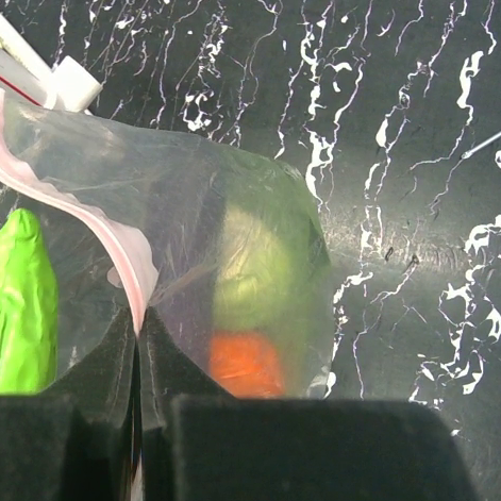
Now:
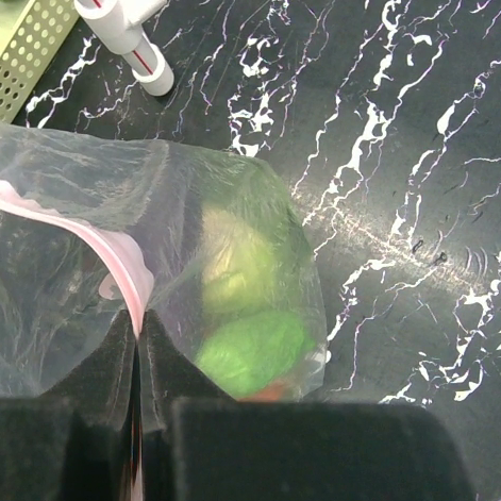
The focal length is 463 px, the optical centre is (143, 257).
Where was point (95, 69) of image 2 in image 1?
hidden
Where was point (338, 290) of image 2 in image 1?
[328, 311]
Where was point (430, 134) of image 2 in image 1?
[372, 149]
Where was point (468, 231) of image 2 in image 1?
[431, 230]
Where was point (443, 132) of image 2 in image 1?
[383, 145]
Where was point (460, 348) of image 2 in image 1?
[454, 342]
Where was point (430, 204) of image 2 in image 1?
[390, 213]
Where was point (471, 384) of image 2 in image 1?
[475, 375]
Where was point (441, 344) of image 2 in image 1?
[436, 342]
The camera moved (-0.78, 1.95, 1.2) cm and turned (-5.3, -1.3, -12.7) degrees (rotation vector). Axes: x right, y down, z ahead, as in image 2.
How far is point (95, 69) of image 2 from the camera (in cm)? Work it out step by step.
Match in image 1: hidden, so can't triangulate
Depth: about 52.0 cm
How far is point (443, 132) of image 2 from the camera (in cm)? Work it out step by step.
Match in image 1: (383, 145)
Lens distortion: small
With the camera's turn undone = (383, 145) rotated by (5.3, 1.3, 12.7) degrees = (426, 157)
Parallax in y = 157 - 132 = 25 px
Pixels from centre = 157 - 257 = -100 px
Depth = (focal length * move down - pixels from centre * move ahead) / parallax = (463 * 1.95 - (-100) * 1.2) / 25 = (902.85 - (-120)) / 25 = 1022.85 / 25 = 40.9 cm
